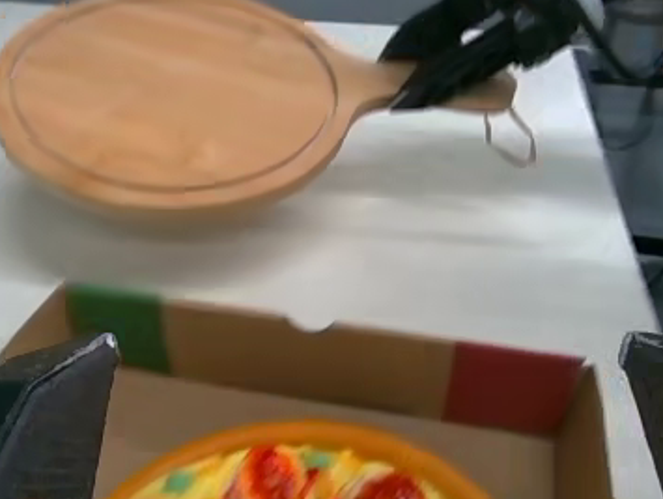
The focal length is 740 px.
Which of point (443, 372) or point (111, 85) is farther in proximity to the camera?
point (111, 85)

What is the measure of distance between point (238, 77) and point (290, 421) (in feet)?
0.68

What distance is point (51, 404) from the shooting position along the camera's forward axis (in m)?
0.07

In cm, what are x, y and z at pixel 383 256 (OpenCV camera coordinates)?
(2.8, 0.5, 40.4)

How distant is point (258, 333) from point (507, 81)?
0.21 meters

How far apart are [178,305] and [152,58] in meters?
0.18

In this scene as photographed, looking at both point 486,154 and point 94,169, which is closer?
point 94,169

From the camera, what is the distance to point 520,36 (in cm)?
37.2

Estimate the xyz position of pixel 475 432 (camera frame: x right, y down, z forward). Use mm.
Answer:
(60, 77, 309)

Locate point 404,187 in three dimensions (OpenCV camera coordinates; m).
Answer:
(0.044, -0.036, 0.454)

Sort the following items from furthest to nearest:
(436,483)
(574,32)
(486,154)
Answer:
(486,154) > (574,32) > (436,483)

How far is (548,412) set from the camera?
29.8 centimetres

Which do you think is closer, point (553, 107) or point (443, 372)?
point (443, 372)

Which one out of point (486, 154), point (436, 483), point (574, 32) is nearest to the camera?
point (436, 483)

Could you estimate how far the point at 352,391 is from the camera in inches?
12.33

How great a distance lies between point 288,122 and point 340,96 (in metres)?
0.04

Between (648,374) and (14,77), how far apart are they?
37.6 cm

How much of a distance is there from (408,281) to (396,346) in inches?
3.88

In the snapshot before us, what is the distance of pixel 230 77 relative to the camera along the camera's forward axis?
0.41 metres

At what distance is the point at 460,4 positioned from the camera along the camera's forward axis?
15.32 inches

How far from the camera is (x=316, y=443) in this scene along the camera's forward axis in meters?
0.29

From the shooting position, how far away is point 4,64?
39.5 cm

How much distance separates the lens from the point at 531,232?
42.2 centimetres
